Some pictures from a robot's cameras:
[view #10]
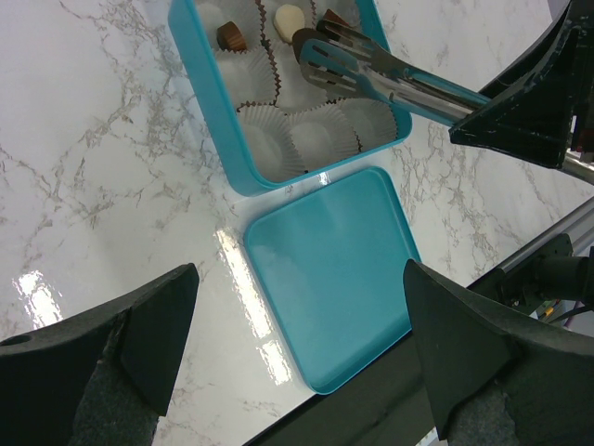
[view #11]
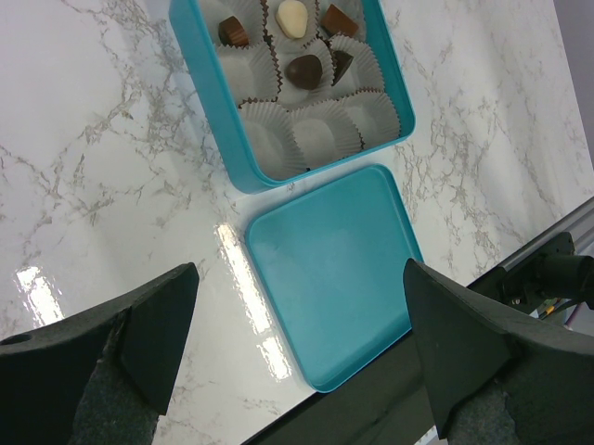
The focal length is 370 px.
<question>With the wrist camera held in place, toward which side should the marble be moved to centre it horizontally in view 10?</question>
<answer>Right.</answer>
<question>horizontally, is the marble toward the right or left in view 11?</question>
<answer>Left.</answer>
